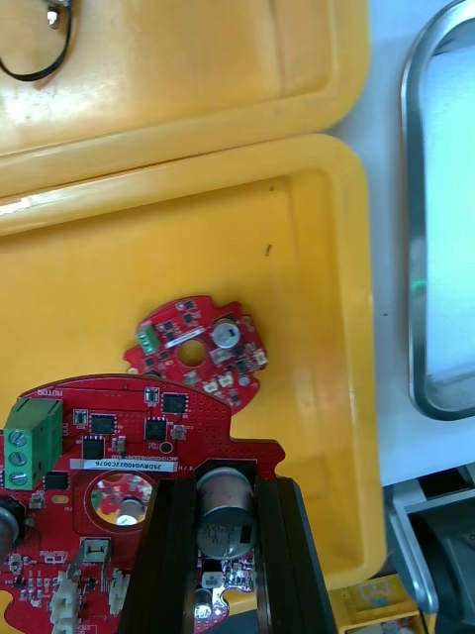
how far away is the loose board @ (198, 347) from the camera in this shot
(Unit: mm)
Approximately 264 mm.
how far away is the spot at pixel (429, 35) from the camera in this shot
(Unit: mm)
Approximately 191 mm.
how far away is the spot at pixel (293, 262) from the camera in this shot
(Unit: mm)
Approximately 254 mm.
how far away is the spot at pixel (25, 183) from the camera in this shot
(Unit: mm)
Approximately 162 mm.
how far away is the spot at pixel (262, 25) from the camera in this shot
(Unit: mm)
Approximately 206 mm.
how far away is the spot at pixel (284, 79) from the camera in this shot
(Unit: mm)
Approximately 214 mm.
